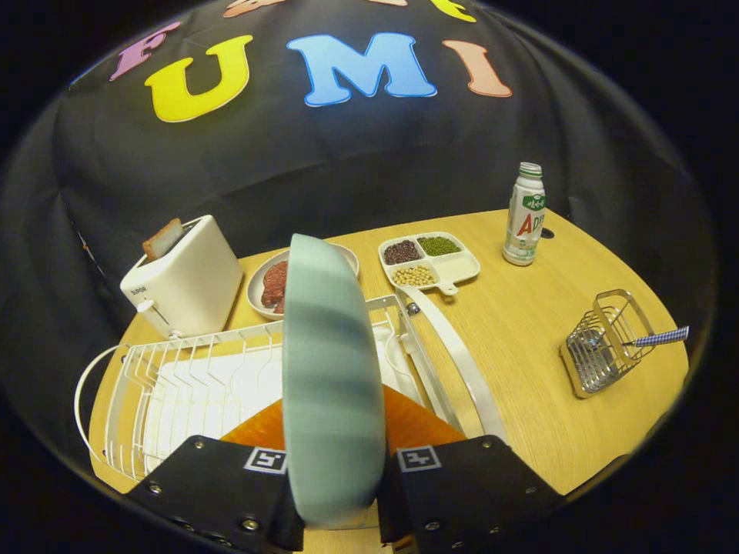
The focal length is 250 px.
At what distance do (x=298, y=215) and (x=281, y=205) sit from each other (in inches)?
2.19

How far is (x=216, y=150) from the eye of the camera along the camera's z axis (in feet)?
1.556

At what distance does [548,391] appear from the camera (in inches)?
7.73

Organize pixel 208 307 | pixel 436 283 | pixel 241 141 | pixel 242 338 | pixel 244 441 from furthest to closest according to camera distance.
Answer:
pixel 241 141
pixel 436 283
pixel 208 307
pixel 242 338
pixel 244 441

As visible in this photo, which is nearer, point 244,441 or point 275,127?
point 244,441

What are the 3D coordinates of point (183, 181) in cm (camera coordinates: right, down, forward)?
(-48.4, -30.3, 48.8)

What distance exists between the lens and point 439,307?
34.9cm

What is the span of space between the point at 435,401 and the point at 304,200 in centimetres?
59.3

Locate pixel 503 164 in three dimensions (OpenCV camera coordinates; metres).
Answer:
(0.436, -0.414, 0.646)

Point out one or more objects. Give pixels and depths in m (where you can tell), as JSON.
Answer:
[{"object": "upright plate", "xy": [330, 368]}, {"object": "bench", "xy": [526, 362], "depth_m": 0.239}, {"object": "toaster", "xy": [184, 278], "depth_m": 0.266}, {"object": "dish rack", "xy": [186, 377], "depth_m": 0.267}]

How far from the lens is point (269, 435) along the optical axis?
0.242 feet

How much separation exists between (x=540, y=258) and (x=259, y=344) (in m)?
0.512

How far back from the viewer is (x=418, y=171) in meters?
0.631

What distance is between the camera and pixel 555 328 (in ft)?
0.870

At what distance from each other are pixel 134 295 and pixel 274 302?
0.734 feet

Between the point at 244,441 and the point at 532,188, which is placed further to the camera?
the point at 532,188

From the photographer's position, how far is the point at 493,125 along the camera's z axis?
1.869 feet

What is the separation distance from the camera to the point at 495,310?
0.322 meters
